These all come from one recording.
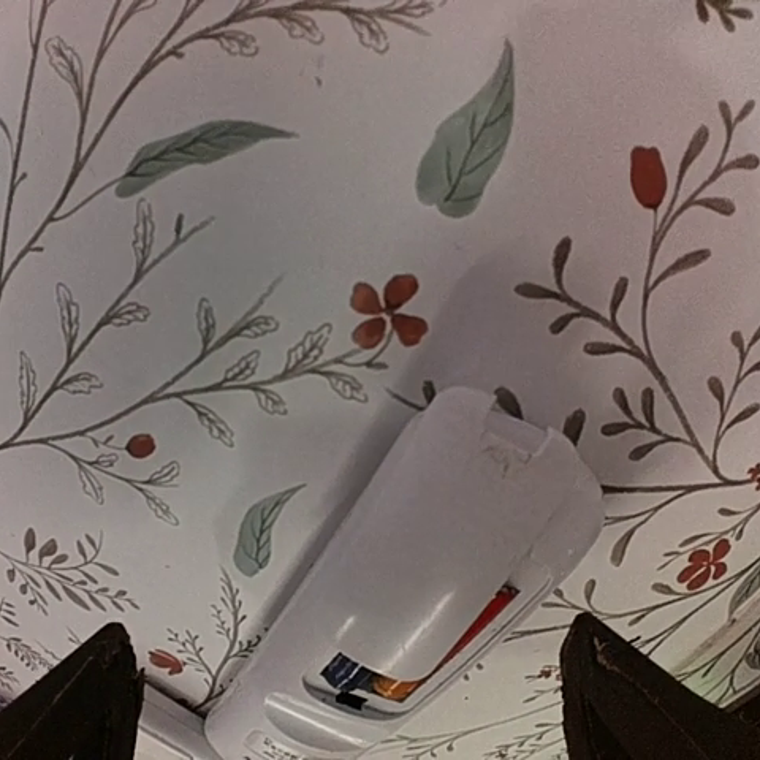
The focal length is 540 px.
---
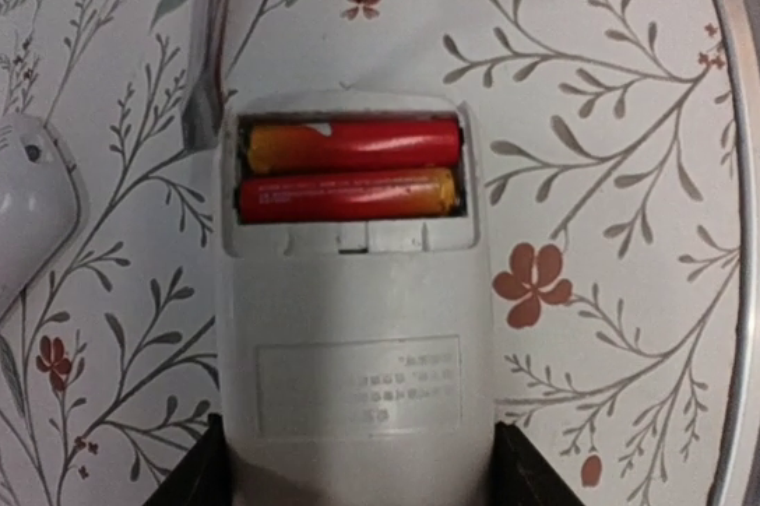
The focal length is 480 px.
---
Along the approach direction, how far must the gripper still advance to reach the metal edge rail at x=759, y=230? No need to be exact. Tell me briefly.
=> Roughly 2 cm.
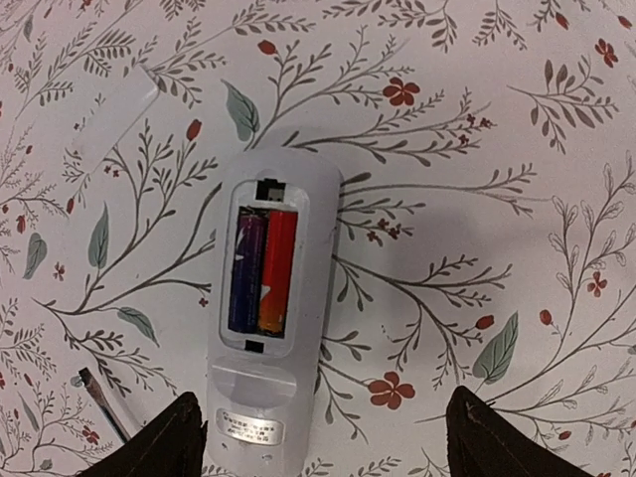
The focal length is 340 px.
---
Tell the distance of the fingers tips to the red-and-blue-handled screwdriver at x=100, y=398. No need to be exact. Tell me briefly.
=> Looks like 12 cm.
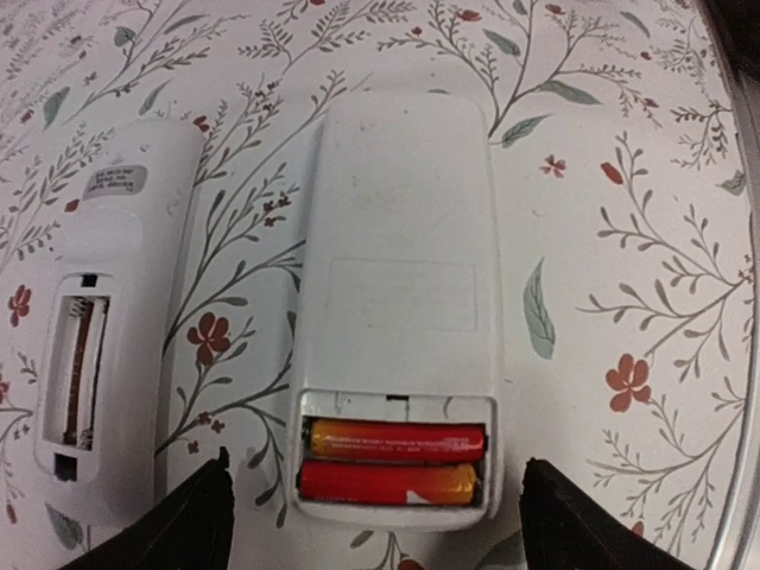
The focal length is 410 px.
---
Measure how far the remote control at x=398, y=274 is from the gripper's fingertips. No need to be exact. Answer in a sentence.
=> The fingertips are 5 cm from the remote control at x=398, y=274.
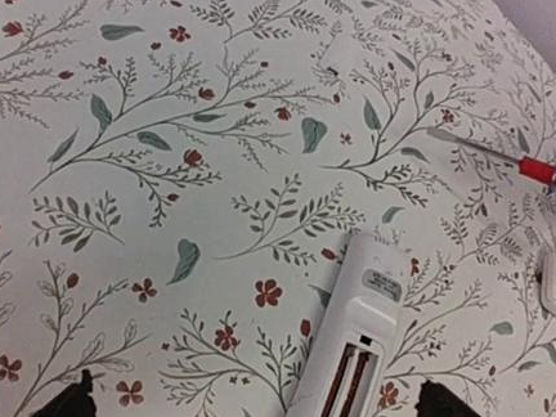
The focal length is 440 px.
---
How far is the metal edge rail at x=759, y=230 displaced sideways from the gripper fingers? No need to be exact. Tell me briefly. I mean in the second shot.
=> Around 10 cm to the right.
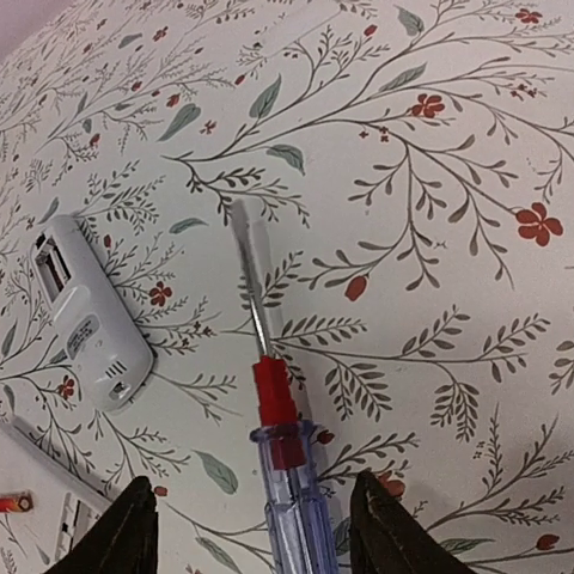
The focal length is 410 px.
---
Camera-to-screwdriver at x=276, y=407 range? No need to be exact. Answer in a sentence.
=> Its depth is about 14 cm.
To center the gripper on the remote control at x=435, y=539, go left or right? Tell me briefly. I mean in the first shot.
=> Hmm, right.
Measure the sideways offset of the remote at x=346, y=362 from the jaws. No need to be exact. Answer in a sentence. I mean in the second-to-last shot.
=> My estimate is 5 cm to the right.
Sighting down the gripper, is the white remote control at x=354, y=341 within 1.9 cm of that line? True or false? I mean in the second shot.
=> false
